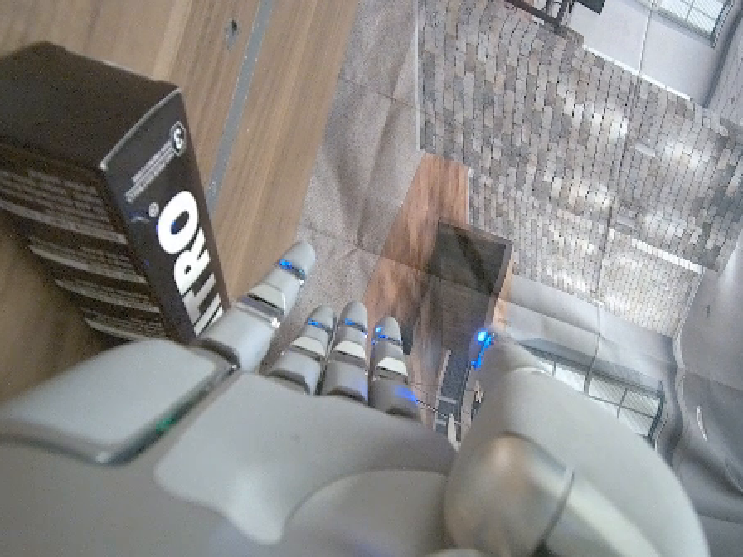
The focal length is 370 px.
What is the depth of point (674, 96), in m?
0.674
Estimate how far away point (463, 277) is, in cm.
56.2
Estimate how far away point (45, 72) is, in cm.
10.4
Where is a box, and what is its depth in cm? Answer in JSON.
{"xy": [80, 183], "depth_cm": 9.7}
